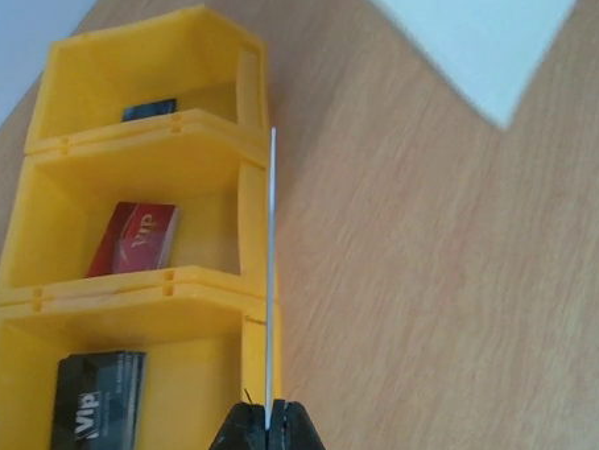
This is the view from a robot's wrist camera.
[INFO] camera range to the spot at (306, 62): 47.4 cm
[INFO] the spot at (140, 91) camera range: 47.5 cm
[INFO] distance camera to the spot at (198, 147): 36.6 cm
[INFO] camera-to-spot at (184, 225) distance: 40.9 cm
